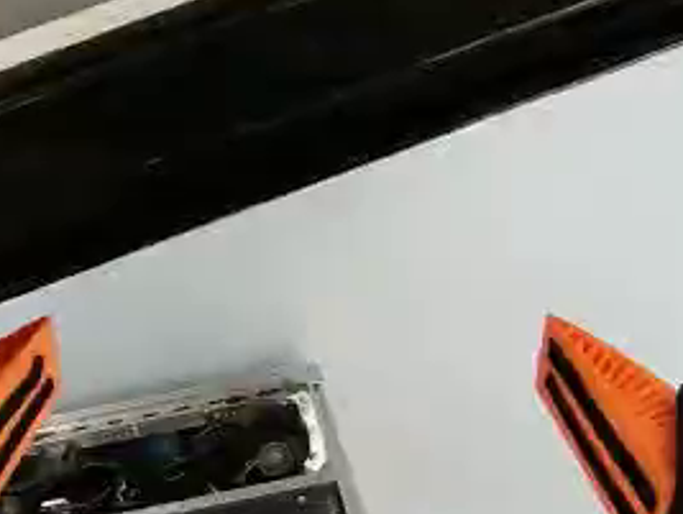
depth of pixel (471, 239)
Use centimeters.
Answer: about 99.2 centimeters
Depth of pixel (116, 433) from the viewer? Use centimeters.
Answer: about 91.1 centimeters
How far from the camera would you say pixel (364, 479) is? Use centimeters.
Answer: about 108.3 centimeters
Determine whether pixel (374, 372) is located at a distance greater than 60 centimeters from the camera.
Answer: yes
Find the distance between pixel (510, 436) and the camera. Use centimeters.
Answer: about 111.8 centimeters
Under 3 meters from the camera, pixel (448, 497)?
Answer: yes
